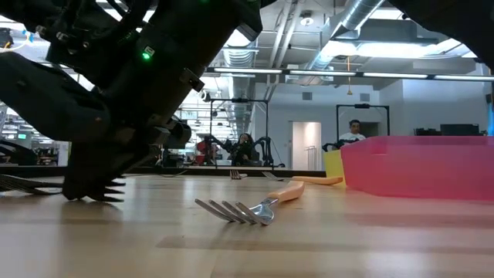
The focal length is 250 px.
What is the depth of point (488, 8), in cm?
28.2
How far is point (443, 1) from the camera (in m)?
0.292
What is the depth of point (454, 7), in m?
0.294
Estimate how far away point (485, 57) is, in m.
0.334
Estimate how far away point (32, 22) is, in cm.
37.1
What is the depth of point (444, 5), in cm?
29.7
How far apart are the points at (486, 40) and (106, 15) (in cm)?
52.4
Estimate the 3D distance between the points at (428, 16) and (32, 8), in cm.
53.8
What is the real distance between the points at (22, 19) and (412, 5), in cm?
54.0
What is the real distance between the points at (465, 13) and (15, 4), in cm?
58.7
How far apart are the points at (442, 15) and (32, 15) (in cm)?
55.4
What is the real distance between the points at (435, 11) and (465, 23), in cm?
3.9
